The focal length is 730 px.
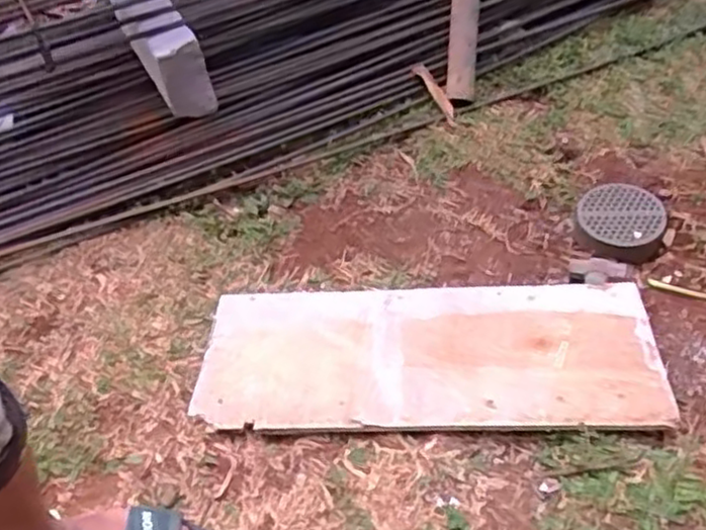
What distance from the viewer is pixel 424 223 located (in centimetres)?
151.2

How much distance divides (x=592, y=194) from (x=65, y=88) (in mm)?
1327

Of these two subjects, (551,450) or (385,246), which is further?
(385,246)

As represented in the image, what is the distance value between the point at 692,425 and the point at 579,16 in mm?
1183

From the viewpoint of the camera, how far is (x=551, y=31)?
186.6 cm

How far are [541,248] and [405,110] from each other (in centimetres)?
53.0

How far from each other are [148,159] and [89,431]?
70.9 centimetres

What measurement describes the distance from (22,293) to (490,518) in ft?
3.19

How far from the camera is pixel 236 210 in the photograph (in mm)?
1603

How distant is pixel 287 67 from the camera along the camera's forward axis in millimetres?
1965

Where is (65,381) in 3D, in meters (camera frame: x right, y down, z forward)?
(-0.493, 0.200, 1.255)

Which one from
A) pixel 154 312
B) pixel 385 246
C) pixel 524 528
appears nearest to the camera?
pixel 524 528

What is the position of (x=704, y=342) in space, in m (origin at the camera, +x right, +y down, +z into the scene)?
(0.586, 0.129, 1.222)

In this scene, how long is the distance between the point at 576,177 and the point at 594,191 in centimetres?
8.2

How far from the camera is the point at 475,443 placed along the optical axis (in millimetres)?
1101

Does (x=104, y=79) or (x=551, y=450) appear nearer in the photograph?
(x=551, y=450)

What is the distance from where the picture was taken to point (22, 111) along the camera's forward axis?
1.82 m

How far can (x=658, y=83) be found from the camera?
1.70 metres

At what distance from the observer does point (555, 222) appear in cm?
151.2

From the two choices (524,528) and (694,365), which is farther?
(694,365)

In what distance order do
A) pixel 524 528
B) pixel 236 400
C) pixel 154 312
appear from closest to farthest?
pixel 524 528, pixel 236 400, pixel 154 312

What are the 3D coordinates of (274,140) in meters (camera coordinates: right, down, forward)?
(-0.190, -0.304, 1.780)

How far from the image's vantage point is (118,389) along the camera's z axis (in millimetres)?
1238
